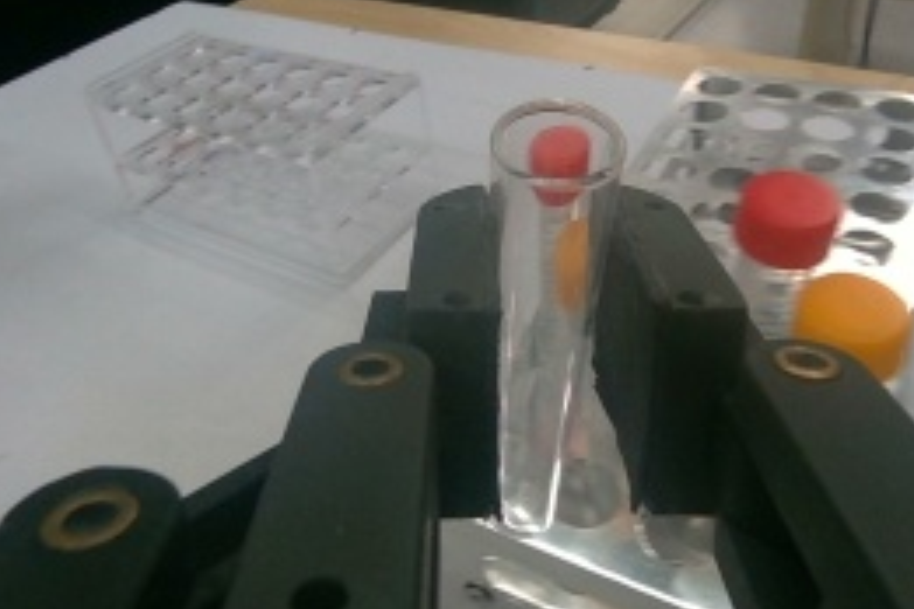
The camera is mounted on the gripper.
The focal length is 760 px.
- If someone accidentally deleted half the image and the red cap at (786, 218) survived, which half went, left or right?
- left
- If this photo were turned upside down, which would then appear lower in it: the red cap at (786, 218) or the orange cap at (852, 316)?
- the red cap
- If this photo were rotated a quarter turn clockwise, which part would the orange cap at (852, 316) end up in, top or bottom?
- bottom
